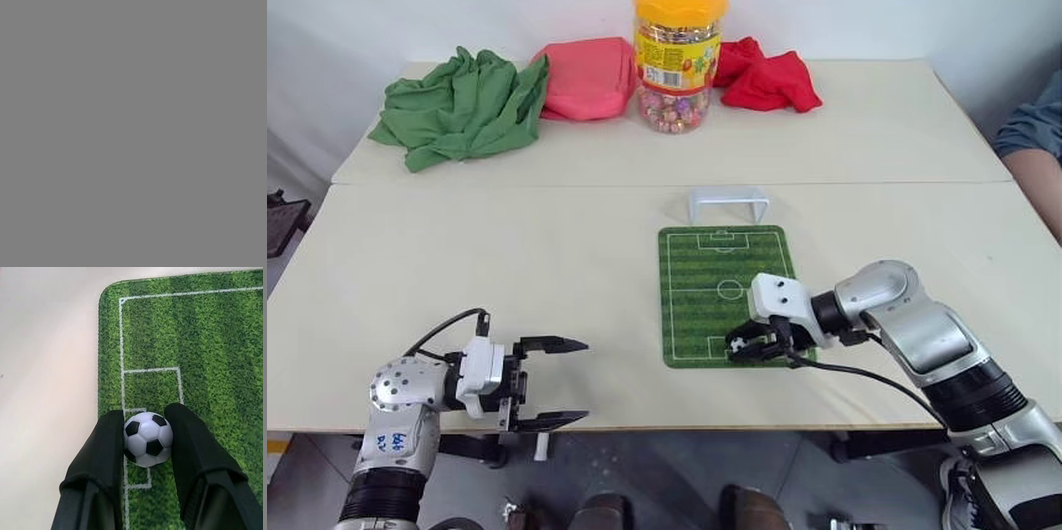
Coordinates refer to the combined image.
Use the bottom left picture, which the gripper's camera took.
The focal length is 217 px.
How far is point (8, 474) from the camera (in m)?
0.11
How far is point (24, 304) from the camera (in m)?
0.14
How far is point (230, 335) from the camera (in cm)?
12.1
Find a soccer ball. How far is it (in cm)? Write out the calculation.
Position in the image: (148, 438)
Endpoints: (148, 411), (148, 467)
Apparent size = 467 - 411 = 56 px
True size ≈ 2.2 cm
Distance = focal length × true size / apparent size = 217 × 2.2 / 56 = 8.5 cm
